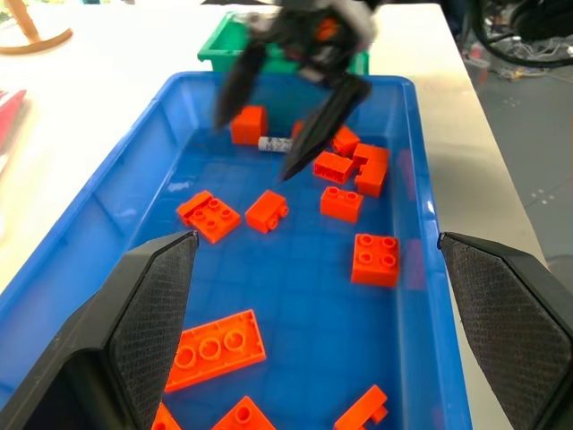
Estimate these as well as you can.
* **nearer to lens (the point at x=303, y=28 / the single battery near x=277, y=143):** the point at x=303, y=28
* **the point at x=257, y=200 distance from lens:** 30 cm
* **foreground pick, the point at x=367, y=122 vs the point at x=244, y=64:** the point at x=244, y=64
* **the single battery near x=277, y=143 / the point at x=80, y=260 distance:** 19 cm
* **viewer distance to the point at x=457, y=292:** 9 cm
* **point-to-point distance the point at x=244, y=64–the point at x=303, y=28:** 5 cm
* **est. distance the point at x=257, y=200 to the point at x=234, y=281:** 8 cm
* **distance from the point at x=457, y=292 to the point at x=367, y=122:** 28 cm
